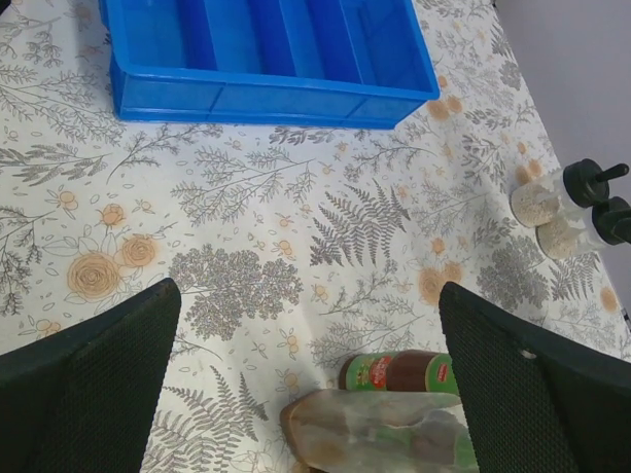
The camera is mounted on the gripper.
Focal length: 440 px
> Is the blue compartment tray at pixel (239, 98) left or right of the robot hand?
left
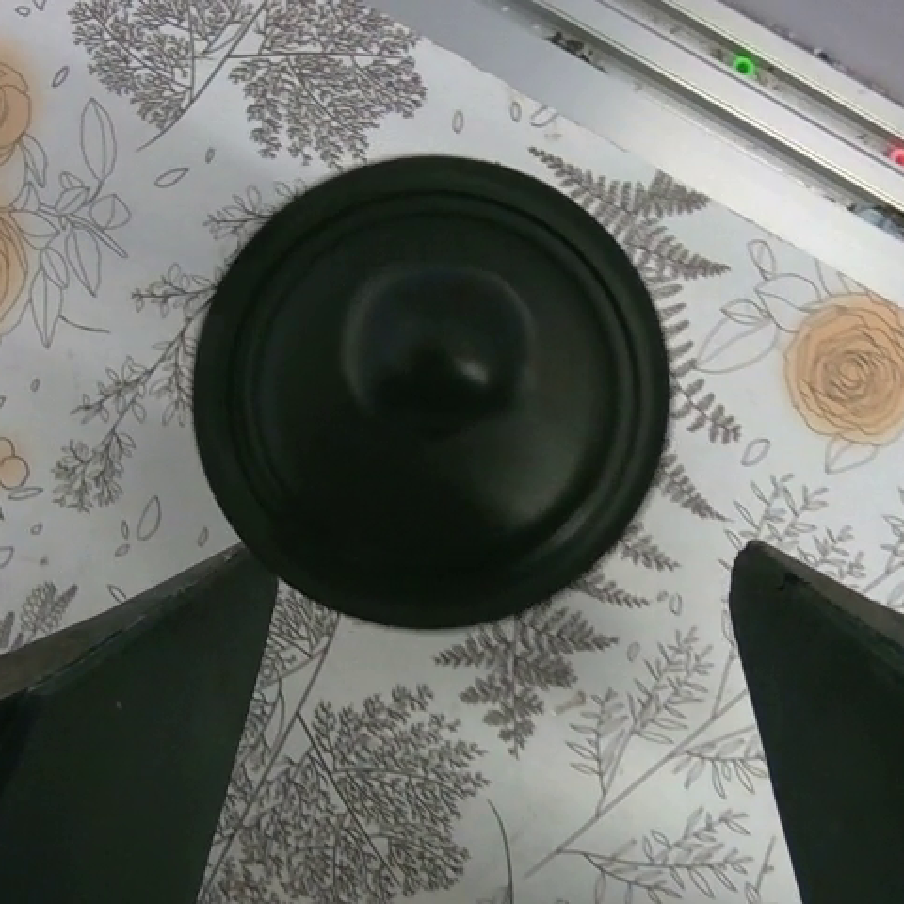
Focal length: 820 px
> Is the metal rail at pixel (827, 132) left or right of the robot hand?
right
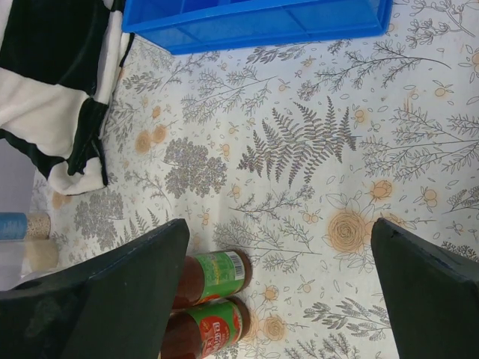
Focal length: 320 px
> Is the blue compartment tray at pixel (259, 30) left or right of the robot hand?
left
